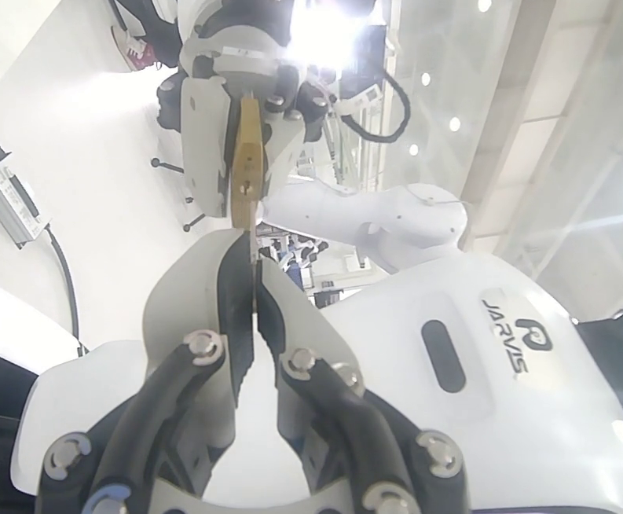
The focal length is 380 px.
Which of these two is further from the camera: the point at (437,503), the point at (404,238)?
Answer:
The point at (404,238)
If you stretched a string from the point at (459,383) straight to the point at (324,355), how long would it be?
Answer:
28.9 centimeters
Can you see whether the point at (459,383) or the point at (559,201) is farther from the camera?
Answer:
The point at (559,201)
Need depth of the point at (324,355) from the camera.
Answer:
9.1 centimeters
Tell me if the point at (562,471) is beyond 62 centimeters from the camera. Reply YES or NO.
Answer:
NO
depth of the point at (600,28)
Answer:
415.2 centimeters
